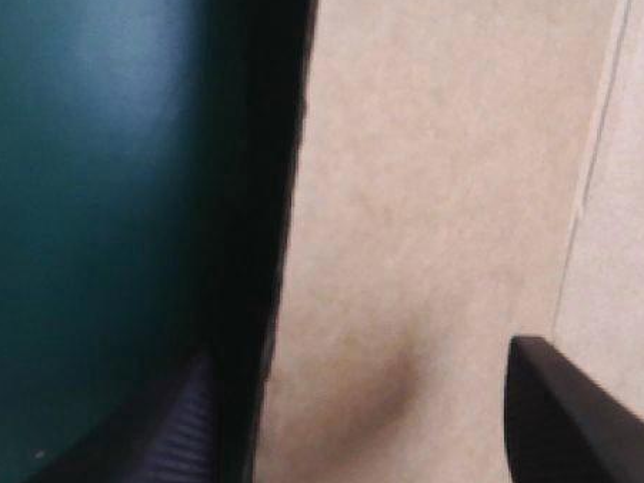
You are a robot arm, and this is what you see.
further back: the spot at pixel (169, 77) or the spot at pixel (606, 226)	The spot at pixel (606, 226).
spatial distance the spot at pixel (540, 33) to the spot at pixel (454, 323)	5.4 centimeters.
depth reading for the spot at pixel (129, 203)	12.7 centimeters.
